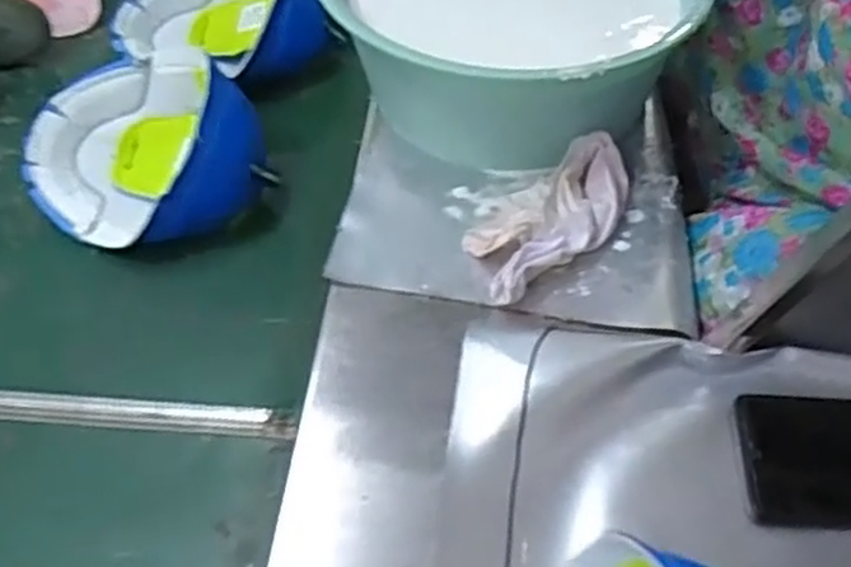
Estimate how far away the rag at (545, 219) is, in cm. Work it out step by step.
Endpoints: (489, 284), (626, 169)
Physical size ≈ 13.1 cm
Size in pixels = √((626 - 489)² + (284 - 169)²) = 179 px
Focal length ≈ 870 px
Depth = focal length · physical size / size in pixels = 870 · 13.1 / 179 = 63.7 cm
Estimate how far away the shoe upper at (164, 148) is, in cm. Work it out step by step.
Endpoints: (27, 187), (261, 120)
Physical size ≈ 18.6 cm
Size in pixels = √((261 - 27)² + (187 - 120)²) = 243 px
Depth = focal length · physical size / size in pixels = 870 · 18.6 / 243 = 66.6 cm
